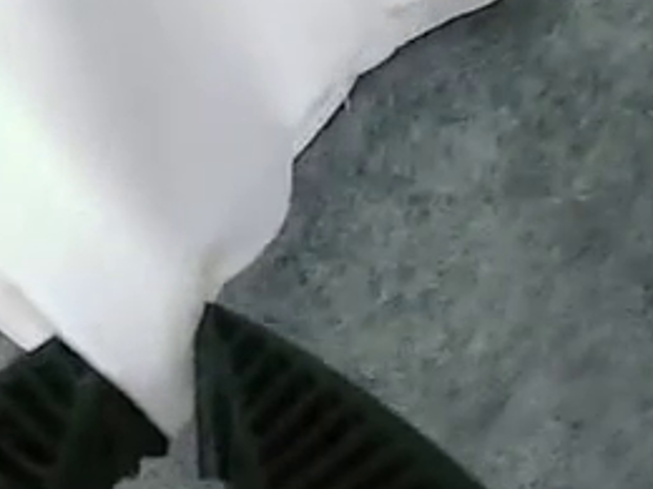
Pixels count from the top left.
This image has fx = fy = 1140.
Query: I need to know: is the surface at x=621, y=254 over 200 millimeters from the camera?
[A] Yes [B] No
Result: A
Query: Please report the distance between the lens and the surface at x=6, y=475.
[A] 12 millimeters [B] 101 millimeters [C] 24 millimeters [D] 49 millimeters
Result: B
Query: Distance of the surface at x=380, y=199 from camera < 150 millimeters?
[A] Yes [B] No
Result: B
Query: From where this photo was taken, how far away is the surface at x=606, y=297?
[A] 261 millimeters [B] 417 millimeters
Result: A
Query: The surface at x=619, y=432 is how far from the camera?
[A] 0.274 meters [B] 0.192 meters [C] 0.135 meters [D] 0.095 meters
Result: A
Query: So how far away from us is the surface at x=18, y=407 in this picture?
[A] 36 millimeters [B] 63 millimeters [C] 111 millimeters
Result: C
